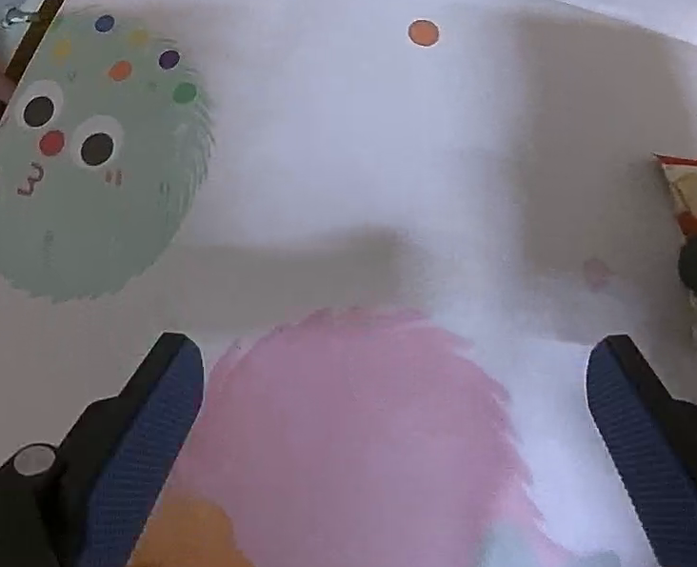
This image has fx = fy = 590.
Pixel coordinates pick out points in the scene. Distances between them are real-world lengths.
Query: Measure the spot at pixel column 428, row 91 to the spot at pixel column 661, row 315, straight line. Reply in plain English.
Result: approx 4.8 inches
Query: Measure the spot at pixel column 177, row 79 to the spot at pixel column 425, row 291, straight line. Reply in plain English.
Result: approx 4.8 inches
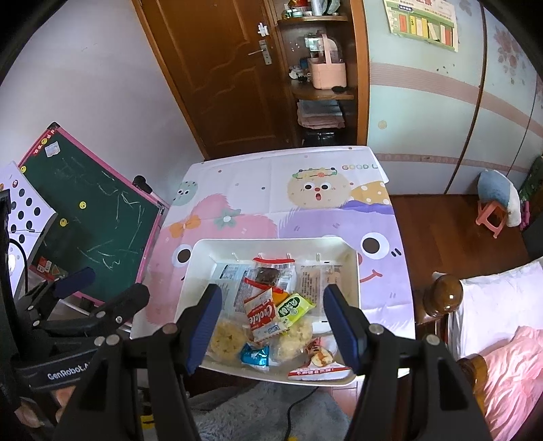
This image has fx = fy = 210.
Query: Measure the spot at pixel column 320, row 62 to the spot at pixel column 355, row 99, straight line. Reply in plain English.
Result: approx 11.2 inches
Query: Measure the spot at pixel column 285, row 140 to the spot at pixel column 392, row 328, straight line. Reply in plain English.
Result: approx 64.1 inches
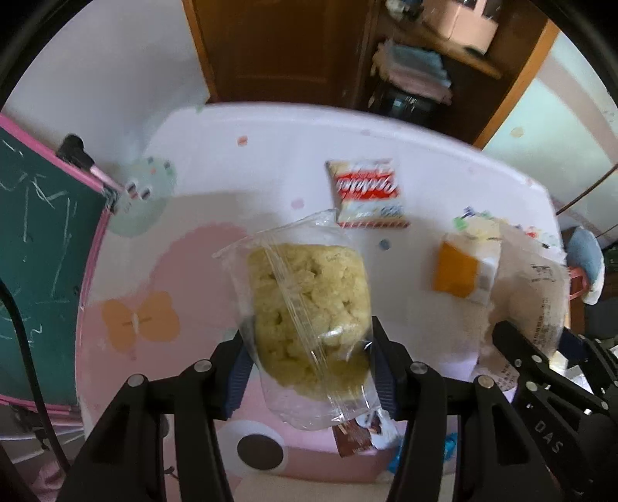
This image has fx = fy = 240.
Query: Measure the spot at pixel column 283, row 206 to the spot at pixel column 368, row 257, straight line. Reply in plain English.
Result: approx 3.7 inches
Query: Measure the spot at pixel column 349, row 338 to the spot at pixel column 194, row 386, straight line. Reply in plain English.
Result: approx 2.5 inches
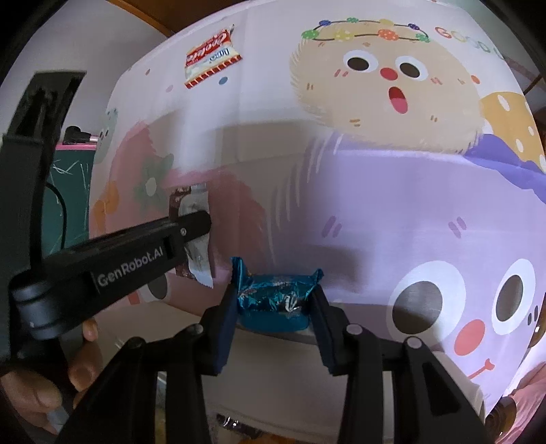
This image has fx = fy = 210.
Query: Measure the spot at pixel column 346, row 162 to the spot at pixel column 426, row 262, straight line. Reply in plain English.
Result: approx 3.4 inches
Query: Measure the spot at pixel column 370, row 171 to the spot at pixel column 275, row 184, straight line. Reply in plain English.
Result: approx 2.6 inches
